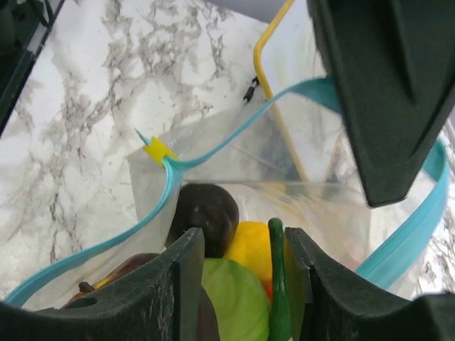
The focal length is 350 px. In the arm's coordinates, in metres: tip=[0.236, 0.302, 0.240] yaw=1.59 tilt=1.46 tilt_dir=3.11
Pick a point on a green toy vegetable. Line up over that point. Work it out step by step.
Green toy vegetable: pixel (233, 287)
Where the gripper would land: (159, 333)
Offset right in the image ≈ 0.025 m
Offset up in the image ≈ 0.006 m
Image right, in the arm's axes = (cos(yaw), sin(yaw)) = (cos(1.59), sin(1.59)) = (-0.019, 1.000)
Image up, in the arm's axes = (-sin(yaw), cos(yaw)) = (-1.000, -0.019)
Move = offset right · image right + offset up · image up = 0.025 · (-0.019, 1.000) + 0.006 · (-1.000, -0.019) = (-0.006, 0.025) m
New position = tip + move = (0.236, 0.302) + (-0.006, 0.025) = (0.230, 0.327) m
Distance to move = √((-0.006)² + 0.025²) = 0.026 m
Already lined up (within 0.02 m)? 0.026 ≥ 0.02, so no
